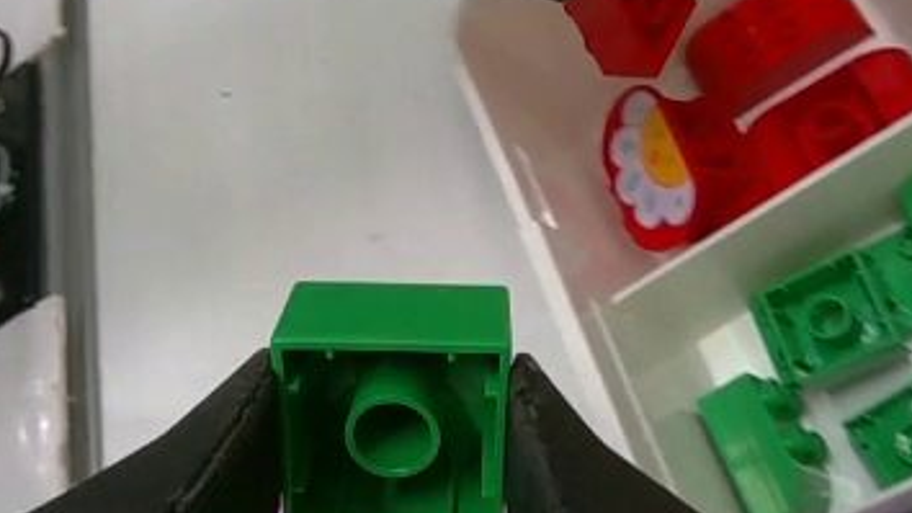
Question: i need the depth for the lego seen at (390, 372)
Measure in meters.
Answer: 0.138 meters from the camera.

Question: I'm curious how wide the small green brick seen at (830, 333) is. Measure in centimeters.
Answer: Looks like 3.8 centimeters.

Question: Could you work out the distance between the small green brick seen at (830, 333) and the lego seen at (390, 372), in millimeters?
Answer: Estimated: 212 millimeters.

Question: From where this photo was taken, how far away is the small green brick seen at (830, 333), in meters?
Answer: That's 0.308 meters.

